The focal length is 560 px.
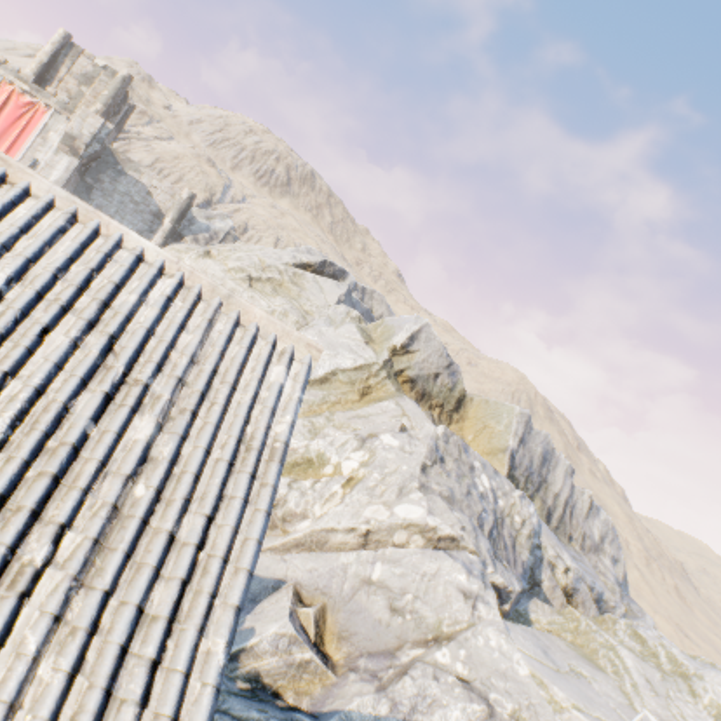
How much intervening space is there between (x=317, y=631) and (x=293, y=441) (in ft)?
36.7

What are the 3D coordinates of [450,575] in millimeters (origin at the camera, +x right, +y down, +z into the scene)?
(1925, 4657, 13406)

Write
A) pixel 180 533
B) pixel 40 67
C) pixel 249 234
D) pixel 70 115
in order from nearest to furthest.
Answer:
1. pixel 180 533
2. pixel 70 115
3. pixel 40 67
4. pixel 249 234

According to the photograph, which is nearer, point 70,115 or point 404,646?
point 404,646

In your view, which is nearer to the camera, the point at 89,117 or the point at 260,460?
the point at 260,460

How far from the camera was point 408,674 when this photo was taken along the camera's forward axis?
10906 mm

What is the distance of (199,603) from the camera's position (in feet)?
11.0

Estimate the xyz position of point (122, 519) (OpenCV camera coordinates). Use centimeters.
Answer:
(-140, 91, 333)

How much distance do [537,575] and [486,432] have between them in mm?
7124

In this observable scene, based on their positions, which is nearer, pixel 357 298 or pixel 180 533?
pixel 180 533

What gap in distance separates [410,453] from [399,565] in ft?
14.4

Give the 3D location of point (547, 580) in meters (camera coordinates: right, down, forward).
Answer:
(6.79, 7.91, 22.58)

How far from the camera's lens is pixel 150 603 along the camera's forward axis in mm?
3226

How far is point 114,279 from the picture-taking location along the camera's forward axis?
397 cm

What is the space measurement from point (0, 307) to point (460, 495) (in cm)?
1612

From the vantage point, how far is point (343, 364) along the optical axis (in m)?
26.2

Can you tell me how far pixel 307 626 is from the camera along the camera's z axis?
12.5 m

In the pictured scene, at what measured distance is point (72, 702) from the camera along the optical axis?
280 centimetres

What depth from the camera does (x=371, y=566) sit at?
14.0 meters

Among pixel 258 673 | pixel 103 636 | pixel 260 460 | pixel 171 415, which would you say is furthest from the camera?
pixel 258 673

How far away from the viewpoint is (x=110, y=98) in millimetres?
35602

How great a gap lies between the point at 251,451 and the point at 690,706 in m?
16.5

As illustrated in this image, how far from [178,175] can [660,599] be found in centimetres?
7161
